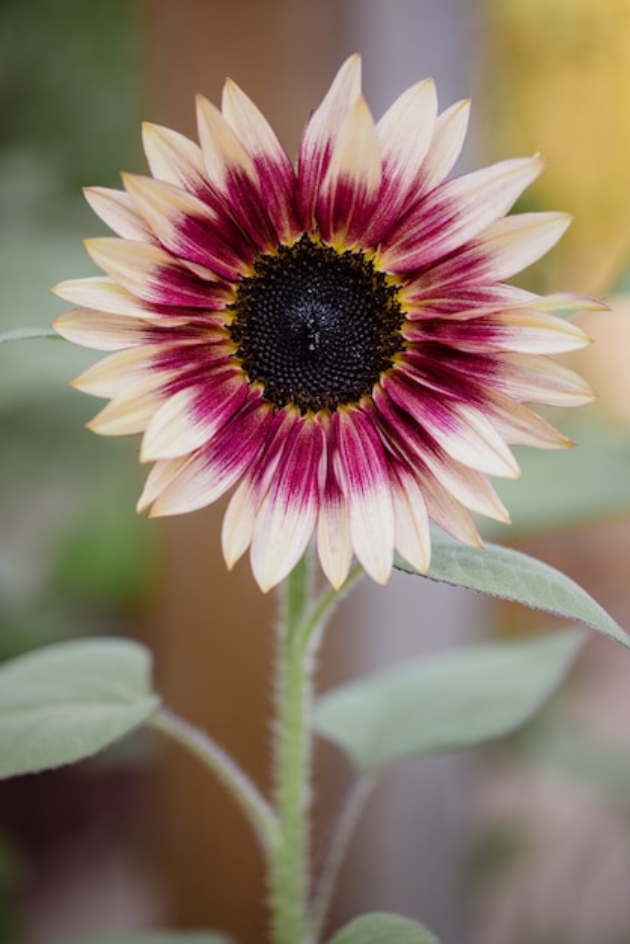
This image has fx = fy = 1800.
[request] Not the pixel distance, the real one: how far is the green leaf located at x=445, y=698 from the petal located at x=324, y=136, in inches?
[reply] Roughly 9.1 inches in a straight line.
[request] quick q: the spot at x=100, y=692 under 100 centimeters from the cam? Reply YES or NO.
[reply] YES
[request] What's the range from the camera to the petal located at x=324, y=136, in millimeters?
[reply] Looks like 420 millimeters.
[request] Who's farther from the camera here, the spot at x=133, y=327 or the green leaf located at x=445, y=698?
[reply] That would be the green leaf located at x=445, y=698.
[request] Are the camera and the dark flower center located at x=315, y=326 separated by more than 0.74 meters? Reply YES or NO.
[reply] NO
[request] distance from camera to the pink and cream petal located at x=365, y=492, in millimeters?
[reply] Estimated at 436 millimeters.
